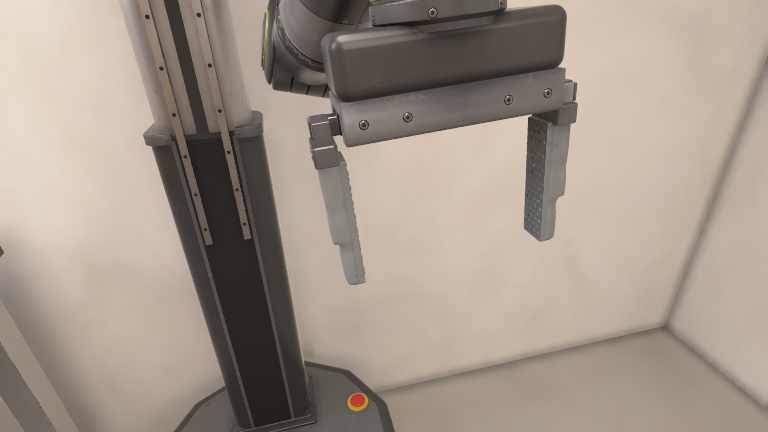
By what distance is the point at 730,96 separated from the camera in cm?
108.0

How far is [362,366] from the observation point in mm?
1197

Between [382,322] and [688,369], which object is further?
[688,369]

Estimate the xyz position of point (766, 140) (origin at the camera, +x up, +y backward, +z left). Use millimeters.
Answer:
(201, -1079, -1020)

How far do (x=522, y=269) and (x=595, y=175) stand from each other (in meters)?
0.325

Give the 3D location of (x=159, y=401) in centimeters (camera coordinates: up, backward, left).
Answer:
(-49.2, -107.3, 59.5)

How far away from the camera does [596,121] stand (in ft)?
3.324

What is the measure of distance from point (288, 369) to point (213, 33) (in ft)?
2.027

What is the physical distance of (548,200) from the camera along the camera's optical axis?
9.43 inches

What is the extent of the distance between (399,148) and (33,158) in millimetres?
707

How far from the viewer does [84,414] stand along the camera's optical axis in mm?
1033

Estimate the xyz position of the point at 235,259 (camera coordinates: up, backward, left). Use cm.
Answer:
(-7.3, -67.5, 24.8)

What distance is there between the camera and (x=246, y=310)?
726mm

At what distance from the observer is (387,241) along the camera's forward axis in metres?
1.022

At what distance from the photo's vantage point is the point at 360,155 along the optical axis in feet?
2.961

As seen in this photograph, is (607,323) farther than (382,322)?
Yes

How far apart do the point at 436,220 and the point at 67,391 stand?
100.1cm

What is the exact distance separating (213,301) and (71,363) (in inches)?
21.74

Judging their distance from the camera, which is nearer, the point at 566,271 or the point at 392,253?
the point at 392,253

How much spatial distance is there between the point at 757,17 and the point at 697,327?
93.9cm

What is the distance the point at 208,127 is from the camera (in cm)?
57.8

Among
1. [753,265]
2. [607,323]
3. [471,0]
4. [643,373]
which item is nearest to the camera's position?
[471,0]

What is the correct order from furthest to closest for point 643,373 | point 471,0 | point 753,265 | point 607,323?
point 607,323 > point 643,373 > point 753,265 > point 471,0
